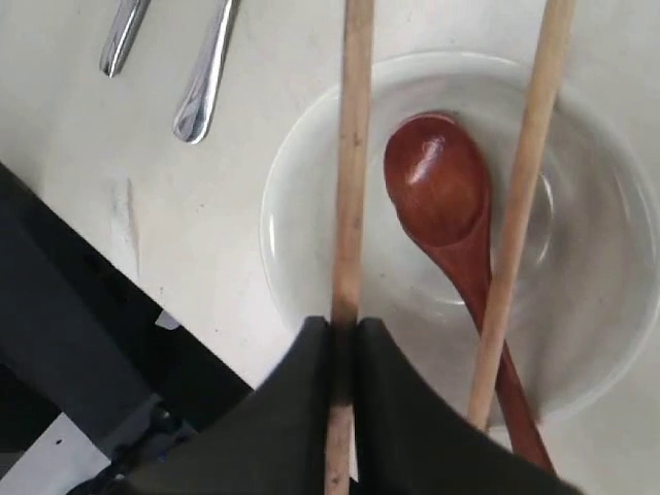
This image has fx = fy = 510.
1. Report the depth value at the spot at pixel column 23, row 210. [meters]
approximately 0.305 meters
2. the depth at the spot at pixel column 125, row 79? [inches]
approximately 10.4 inches
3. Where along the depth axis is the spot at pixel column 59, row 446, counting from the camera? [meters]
approximately 0.476 meters
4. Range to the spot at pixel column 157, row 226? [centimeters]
approximately 28.3 centimeters
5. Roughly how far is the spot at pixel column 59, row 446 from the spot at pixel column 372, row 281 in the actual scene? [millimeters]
approximately 413 millimeters
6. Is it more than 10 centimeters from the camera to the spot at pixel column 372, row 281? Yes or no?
yes
